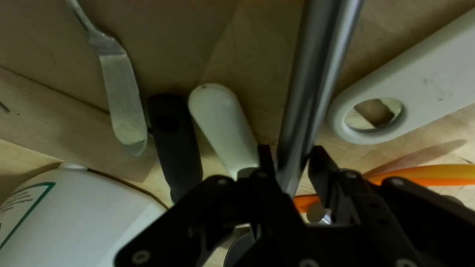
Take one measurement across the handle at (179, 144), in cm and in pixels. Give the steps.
True span ≈ 2.6 cm
Edges: (157, 150), (196, 141)
Apparent span = √((196 - 157)² + (150 - 141)²) = 40 px
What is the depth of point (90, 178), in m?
0.222
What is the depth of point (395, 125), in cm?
15.5
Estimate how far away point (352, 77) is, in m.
0.142
